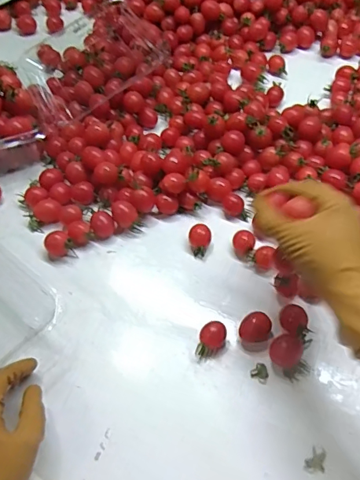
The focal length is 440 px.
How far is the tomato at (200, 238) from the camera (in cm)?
48.9
